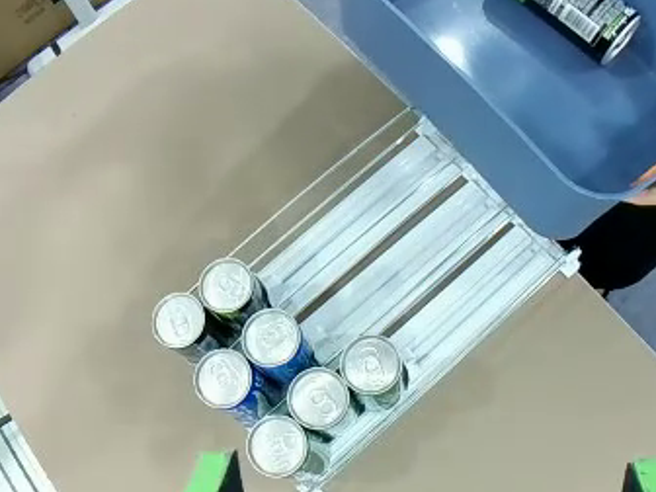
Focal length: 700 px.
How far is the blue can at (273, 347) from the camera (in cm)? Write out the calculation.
Actual span ≈ 5.2 cm
Edges: (252, 364), (300, 327)
Span in the image = √((300 − 252)² + (364 − 327)²) = 61 px
Depth = focal length × actual span ÷ span in the image = 700 × 5.2 ÷ 61 = 59.7 cm
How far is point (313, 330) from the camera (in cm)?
73.0
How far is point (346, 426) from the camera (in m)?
0.68
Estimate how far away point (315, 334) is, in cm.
72.8
